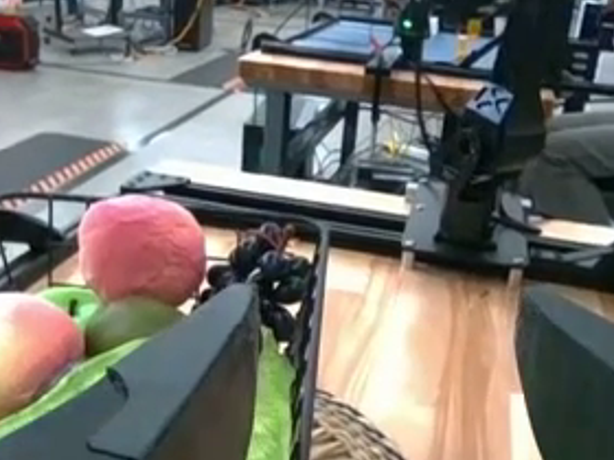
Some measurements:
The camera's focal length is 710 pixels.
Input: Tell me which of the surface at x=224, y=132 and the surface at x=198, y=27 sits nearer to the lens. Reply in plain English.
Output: Pretty sure it's the surface at x=224, y=132.
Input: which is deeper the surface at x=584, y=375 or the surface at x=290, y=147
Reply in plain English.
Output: The surface at x=290, y=147 is the farther one.
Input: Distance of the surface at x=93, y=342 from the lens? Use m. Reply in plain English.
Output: The depth is 0.38 meters.
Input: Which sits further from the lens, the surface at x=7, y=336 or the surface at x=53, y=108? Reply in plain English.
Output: The surface at x=53, y=108.
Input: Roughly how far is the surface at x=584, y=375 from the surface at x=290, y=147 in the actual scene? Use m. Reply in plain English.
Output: It comes to 1.94 meters.
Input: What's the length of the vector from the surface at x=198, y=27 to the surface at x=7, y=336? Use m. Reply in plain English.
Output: Approximately 5.26 meters.
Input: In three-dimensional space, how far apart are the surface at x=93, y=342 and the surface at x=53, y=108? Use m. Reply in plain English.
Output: Close to 4.02 meters.
